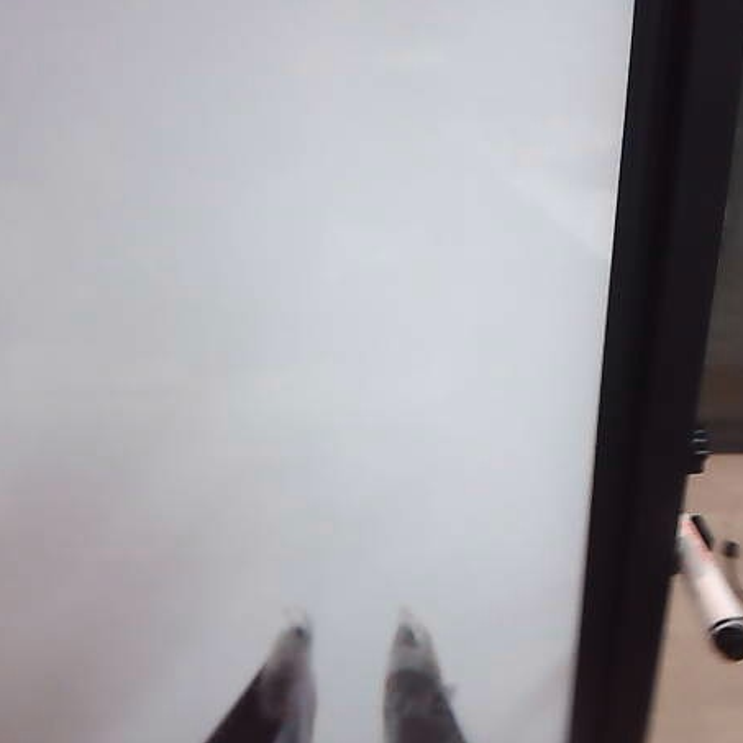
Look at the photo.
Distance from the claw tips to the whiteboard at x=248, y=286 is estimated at 0.224 m.
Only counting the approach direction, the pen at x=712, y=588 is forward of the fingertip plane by 0.152 m.
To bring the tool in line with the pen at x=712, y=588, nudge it right.
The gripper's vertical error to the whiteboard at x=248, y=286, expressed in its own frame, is 0.054 m down.
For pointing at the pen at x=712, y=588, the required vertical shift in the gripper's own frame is down.
